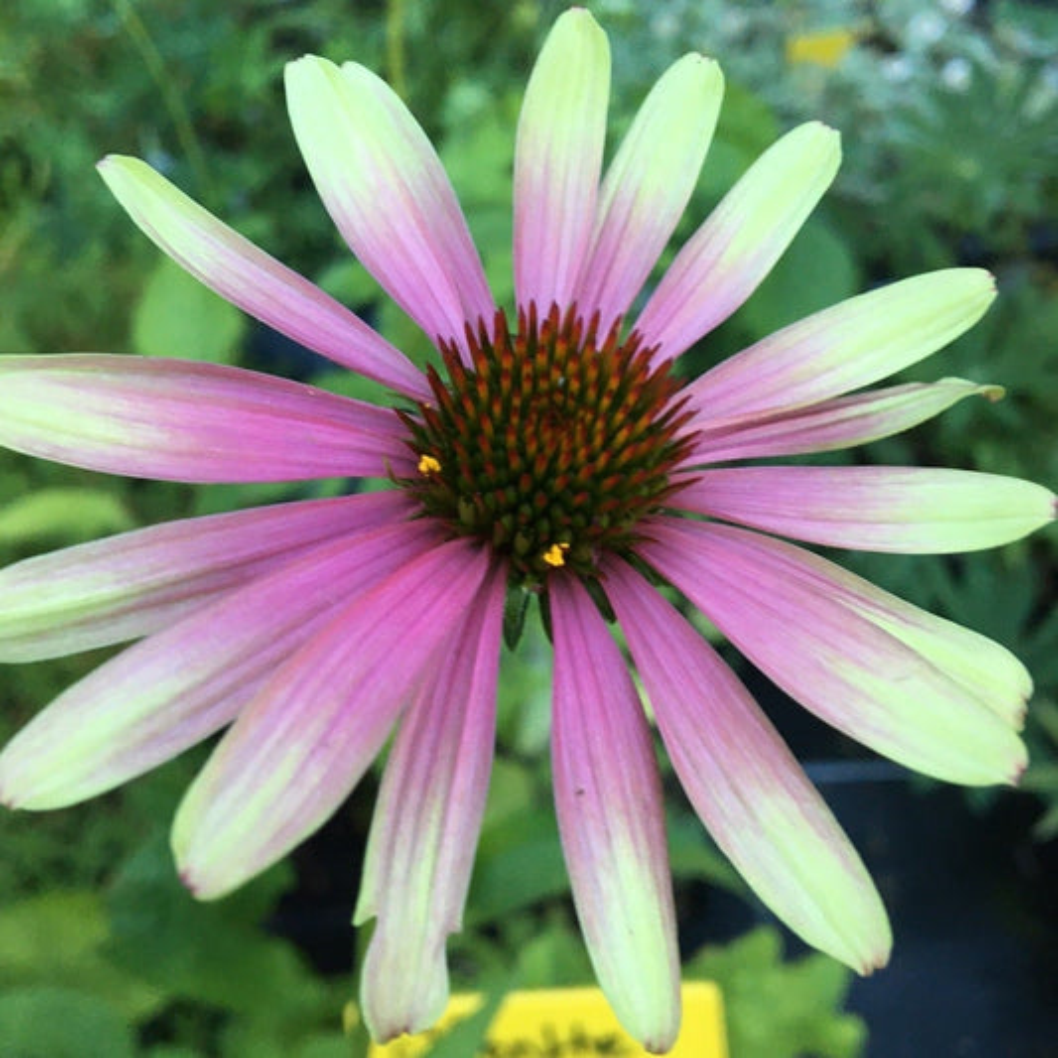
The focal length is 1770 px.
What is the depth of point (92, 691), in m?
0.15
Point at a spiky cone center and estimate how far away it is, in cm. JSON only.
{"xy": [546, 441], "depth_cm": 18.5}
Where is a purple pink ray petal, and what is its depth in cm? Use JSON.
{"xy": [612, 818], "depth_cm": 15.7}
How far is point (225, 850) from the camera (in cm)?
14.0
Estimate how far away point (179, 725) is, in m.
0.15
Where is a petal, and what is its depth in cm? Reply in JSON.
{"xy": [429, 828], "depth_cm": 15.4}
